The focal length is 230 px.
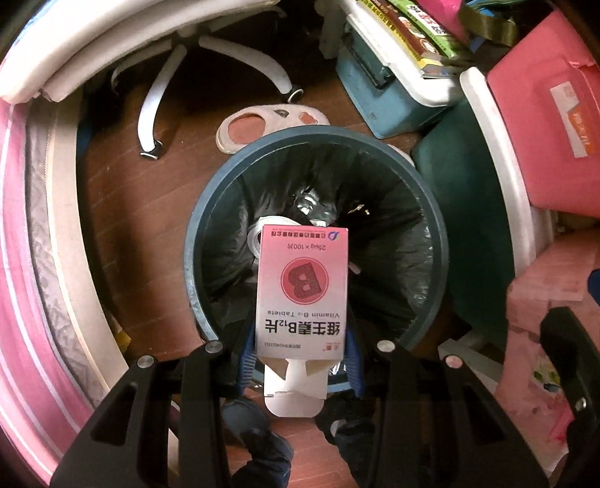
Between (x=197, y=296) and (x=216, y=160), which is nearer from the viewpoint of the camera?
(x=197, y=296)

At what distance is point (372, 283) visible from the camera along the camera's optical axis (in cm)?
31.4

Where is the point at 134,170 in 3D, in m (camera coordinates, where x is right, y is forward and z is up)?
(-0.435, 0.481, 0.194)

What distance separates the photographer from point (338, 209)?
349 millimetres

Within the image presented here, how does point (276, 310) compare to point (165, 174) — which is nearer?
point (276, 310)

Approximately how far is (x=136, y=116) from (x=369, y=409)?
1.004 metres

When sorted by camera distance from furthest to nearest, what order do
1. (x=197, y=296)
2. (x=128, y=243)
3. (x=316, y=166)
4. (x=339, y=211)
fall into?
(x=128, y=243) > (x=339, y=211) > (x=316, y=166) > (x=197, y=296)

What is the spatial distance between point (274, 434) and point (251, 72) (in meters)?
0.985

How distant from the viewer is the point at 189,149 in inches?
19.39

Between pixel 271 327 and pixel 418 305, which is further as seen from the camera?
pixel 418 305

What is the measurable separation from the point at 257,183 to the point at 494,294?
0.468m

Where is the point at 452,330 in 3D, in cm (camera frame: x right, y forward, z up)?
(44.3, 54.0, -25.0)

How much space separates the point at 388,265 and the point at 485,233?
23.4 centimetres

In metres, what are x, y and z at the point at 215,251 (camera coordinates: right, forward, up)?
(-0.091, 0.238, -0.007)

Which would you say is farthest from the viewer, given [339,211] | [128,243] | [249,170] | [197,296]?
[128,243]

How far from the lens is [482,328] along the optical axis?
40.1cm

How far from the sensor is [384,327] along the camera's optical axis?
25.6 cm

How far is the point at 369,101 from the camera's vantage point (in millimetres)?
452

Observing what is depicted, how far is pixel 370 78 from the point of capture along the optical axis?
363mm

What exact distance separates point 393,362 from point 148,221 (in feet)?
1.944

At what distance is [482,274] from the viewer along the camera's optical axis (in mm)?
367

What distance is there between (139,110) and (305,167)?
0.604 m

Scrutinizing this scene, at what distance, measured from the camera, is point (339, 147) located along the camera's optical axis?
23.2 centimetres
